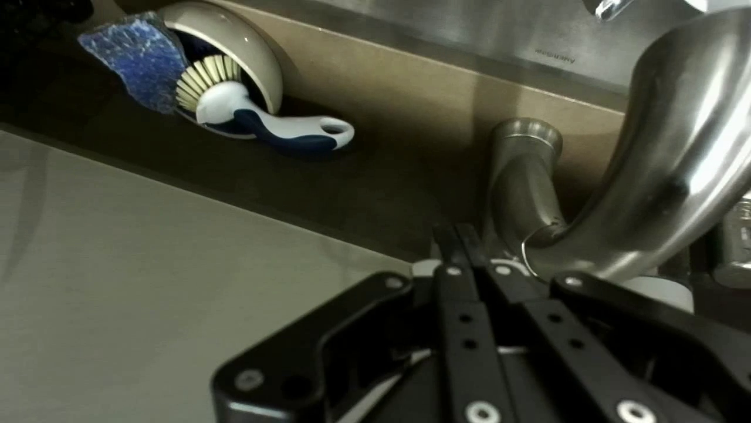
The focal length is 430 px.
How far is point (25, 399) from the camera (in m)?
0.365
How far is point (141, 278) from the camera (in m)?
0.408
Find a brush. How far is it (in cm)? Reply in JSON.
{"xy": [209, 91], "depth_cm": 36.9}
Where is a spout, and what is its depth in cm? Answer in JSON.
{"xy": [676, 180], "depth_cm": 13.4}
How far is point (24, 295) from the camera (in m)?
0.400
